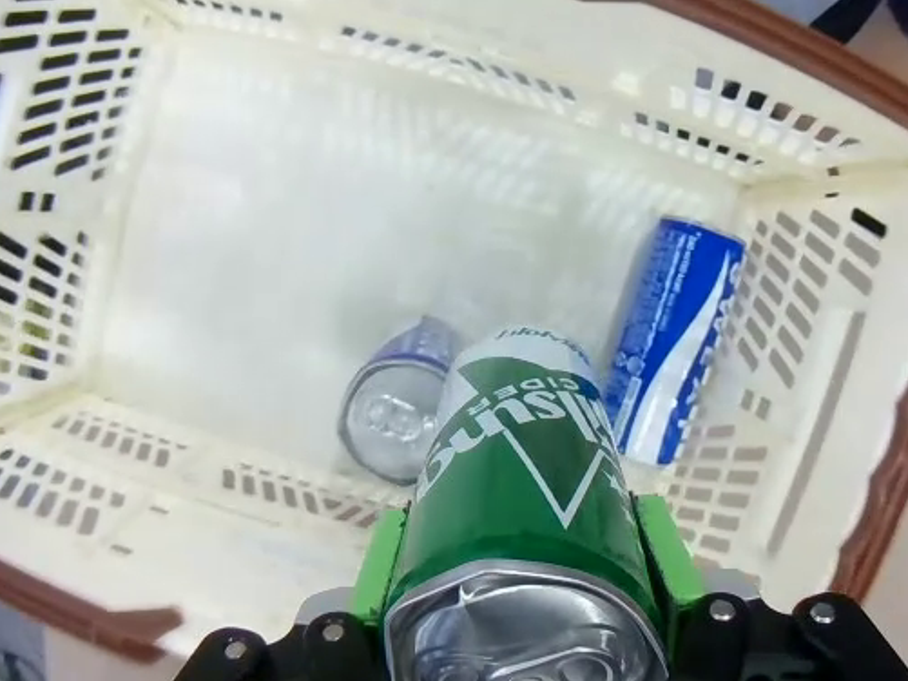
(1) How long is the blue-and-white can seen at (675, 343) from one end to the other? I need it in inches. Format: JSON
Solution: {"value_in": 4.9}
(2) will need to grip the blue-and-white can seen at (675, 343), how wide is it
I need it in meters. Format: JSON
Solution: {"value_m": 0.050}
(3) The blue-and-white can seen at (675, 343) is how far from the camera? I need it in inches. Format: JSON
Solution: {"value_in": 13.1}
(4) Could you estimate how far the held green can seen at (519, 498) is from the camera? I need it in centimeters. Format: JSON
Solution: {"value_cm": 11.9}
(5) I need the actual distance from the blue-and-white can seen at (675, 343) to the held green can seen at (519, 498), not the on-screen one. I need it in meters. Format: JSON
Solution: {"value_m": 0.236}
